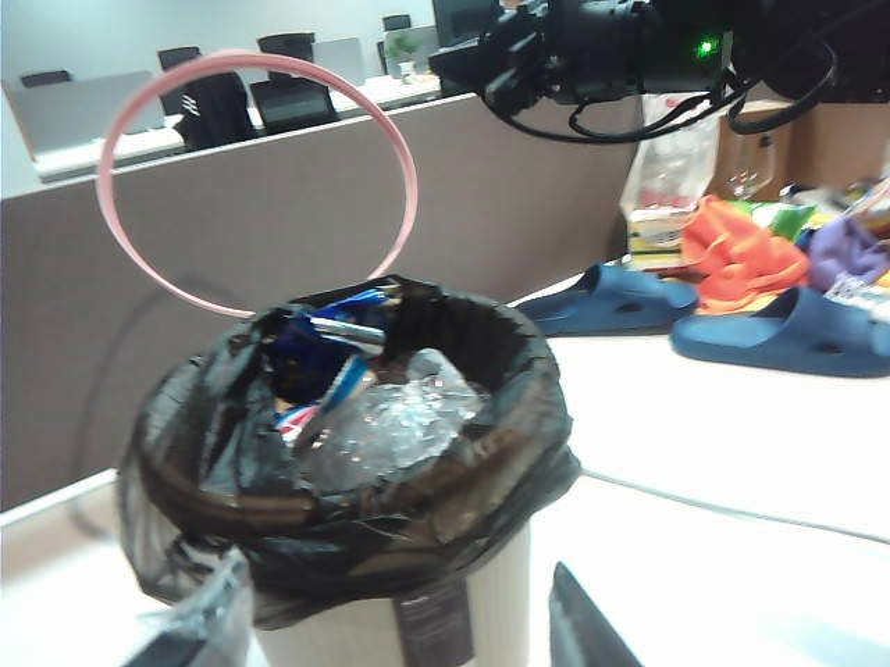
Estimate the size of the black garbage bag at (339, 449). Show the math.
Physical size ≈ 24.7 cm
Edges: (119, 508), (561, 390)
Size in the image = √((561 - 119)² + (508 - 390)²) = 457 px
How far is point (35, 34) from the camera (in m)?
4.453
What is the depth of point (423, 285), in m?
0.475
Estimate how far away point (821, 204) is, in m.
1.176
